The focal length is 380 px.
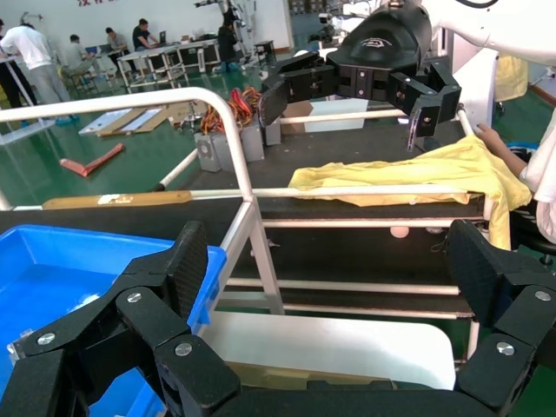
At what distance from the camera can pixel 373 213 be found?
1102 mm

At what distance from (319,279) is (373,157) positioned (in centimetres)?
51.7

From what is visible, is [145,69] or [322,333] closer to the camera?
[322,333]

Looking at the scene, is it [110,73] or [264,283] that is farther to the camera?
[110,73]

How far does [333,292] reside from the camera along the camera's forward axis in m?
1.412

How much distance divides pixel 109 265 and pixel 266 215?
0.600 meters

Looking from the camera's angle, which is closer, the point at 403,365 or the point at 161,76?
the point at 403,365

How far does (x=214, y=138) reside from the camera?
155.5cm

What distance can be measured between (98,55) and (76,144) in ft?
9.071

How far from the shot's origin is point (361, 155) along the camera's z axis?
147.4 centimetres

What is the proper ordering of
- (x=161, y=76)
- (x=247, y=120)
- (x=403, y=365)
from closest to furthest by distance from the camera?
(x=403, y=365), (x=247, y=120), (x=161, y=76)

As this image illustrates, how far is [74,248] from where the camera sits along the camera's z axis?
0.649 metres

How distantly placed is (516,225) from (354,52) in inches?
54.07

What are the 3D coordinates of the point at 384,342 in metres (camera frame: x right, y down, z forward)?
(0.204, 0.257, 0.706)

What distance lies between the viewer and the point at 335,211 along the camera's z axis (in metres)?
1.133

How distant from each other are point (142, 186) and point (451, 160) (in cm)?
296.4

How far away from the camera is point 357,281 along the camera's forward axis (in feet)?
4.669

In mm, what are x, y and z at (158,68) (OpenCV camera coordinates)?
(-1955, -2315, 6392)

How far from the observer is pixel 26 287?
64.3 cm

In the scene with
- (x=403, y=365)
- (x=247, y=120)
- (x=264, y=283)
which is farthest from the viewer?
(x=247, y=120)

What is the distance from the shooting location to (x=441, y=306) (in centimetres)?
130.0

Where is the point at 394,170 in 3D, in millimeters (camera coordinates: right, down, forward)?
(367, -118, 1163)

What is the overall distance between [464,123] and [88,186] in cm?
329.4
